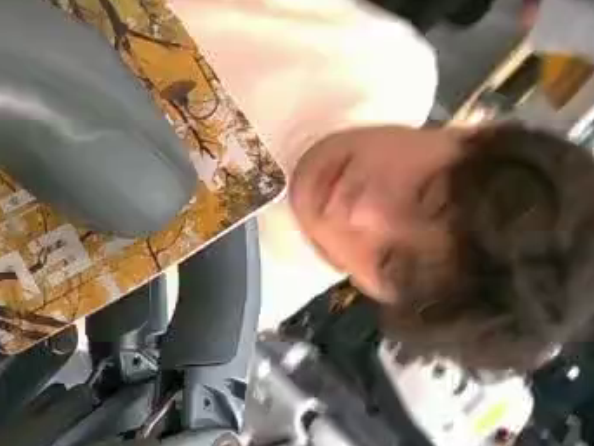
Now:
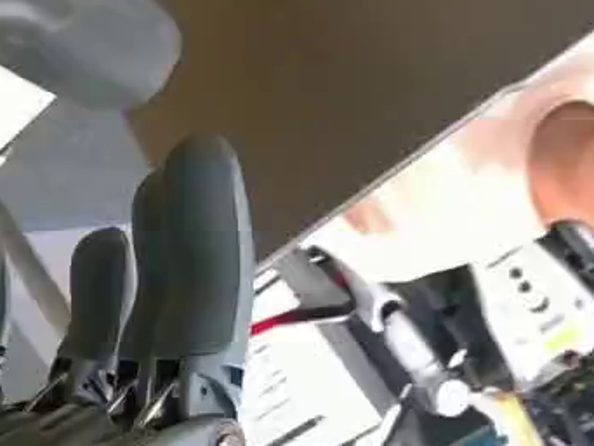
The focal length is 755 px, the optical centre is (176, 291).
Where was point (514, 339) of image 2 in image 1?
[441, 426]
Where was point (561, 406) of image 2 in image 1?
out of view
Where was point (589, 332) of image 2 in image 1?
[515, 407]
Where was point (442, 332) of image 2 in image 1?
[369, 434]
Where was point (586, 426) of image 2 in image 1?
out of view
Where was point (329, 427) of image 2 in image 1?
out of view
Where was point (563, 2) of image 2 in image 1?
out of view
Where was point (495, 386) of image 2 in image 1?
out of view
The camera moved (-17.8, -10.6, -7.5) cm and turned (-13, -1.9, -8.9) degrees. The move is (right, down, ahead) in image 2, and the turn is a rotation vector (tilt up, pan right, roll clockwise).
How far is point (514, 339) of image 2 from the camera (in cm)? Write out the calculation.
Match in image 1: (441, 426)
Lens distortion: small
Corrected for the turn = (441, 426) rotated by (13, 1.9, 8.9) degrees = (453, 295)
Disparity in x = 453 - 514 = -61 px
Pixels from centre = 453 - 176 = 277 px
Depth = (focal length * move right - pixels from centre * move ahead) / disparity = (755 * (-17.8) - 277 * (-7.5)) / (-61) = (-13439 - (-2077.5)) / (-61) = -11361.5 / (-61) = 186.3 cm
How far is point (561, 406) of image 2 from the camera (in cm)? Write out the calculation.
Match in image 1: out of view, so can't triangulate
Estimated depth ~ 189.7 cm
